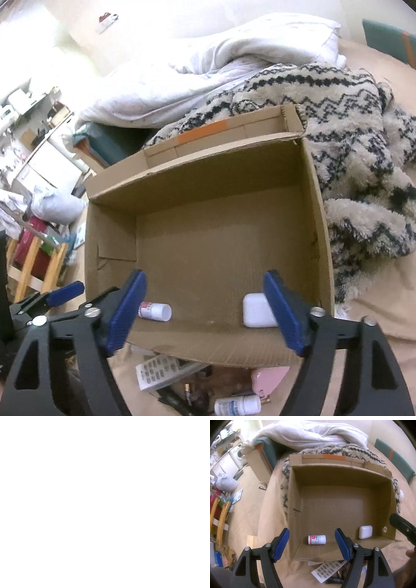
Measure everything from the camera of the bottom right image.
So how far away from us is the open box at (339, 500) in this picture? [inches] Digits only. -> 9.3
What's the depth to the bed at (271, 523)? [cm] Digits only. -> 24.8
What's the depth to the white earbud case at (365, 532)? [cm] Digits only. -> 20.2
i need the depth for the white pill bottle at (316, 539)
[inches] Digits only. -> 7.8
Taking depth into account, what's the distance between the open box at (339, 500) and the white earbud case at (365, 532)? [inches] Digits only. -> 5.4
